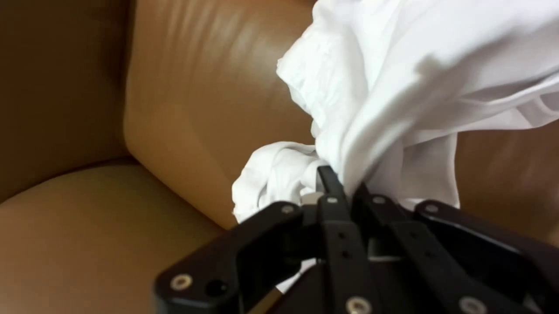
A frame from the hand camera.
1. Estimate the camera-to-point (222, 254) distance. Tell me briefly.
About 3.8in from the camera.
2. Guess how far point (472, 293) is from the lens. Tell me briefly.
Looks like 2.8in.
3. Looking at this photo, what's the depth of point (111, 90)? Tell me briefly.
27.7in.
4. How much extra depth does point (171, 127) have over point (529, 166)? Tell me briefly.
Point (171, 127) is 11.2in farther back.
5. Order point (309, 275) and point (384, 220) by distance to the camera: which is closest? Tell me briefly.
point (309, 275)
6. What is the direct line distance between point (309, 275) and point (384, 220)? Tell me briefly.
Estimated: 1.6in.
